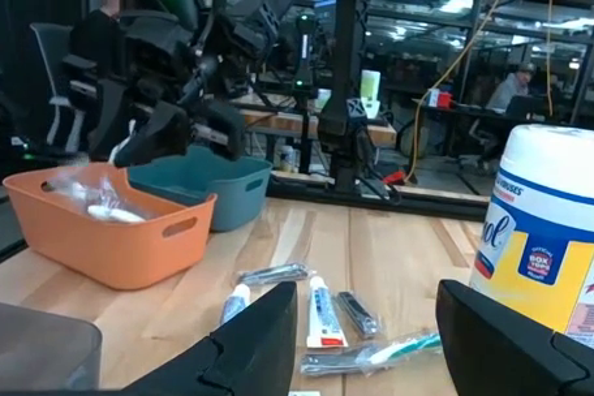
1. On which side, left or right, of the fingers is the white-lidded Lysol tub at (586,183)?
right
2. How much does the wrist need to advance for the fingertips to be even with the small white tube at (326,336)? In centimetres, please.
22.8
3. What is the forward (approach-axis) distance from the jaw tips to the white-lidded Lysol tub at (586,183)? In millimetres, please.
139
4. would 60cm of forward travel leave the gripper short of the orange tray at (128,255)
no
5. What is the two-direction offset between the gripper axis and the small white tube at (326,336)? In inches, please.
left: 0.8, down: 6.4
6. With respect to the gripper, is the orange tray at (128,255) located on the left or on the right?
left
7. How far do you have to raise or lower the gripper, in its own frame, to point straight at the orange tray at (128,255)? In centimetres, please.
down: 10.0
